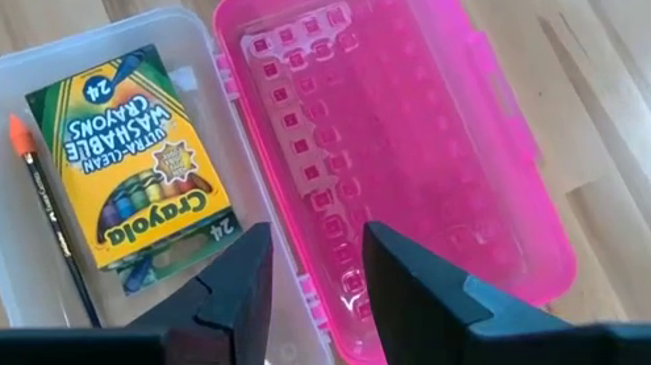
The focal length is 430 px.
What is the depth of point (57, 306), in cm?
22.8
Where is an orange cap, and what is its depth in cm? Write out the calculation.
Position in the image: (19, 133)
Opposite edges: (13, 115), (26, 152)
Apparent size = sqrt((26 - 13)**2 + (152 - 115)**2) = 39 px
True size ~ 2.2 cm
Depth = focal length * true size / apparent size = 430 * 2.2 / 39 = 24.3 cm
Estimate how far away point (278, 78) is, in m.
0.258
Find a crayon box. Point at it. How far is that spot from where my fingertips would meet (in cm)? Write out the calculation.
Where the fingertips would meet: pixel (324, 240), depth ~ 10.9 cm
Crayon box: pixel (145, 191), depth ~ 21.4 cm
Ahead = object depth - fingertip depth = 21.4 - 10.9 = 10.5 cm
Right of the fingertips ~ -7.9 cm
Down from the fingertips ~ -0.7 cm
Straight-line distance = sqrt(ahead**2 + right**2 + down**2) = sqrt(10.5**2 + (-7.9)**2 + (-0.7)**2) = 13.2 cm
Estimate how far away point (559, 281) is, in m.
0.221
